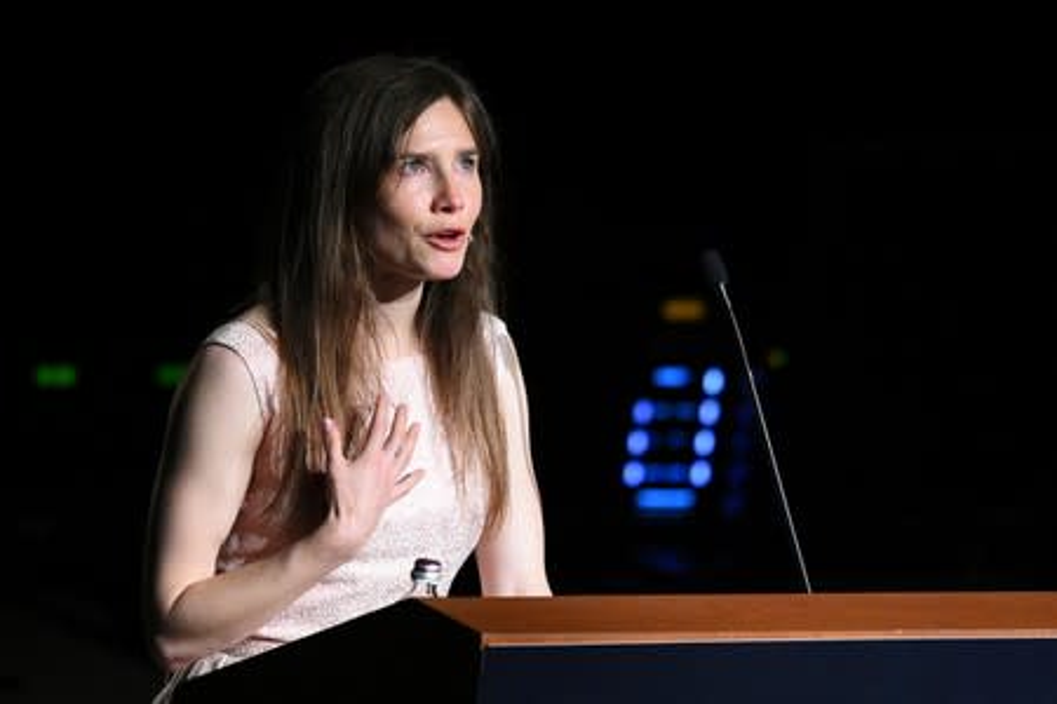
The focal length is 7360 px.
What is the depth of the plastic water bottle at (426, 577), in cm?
761.1
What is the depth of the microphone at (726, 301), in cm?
796.6
